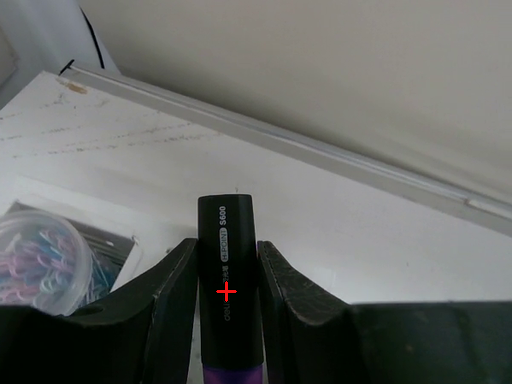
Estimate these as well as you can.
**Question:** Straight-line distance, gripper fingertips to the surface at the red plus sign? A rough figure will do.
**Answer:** 0.02 meters

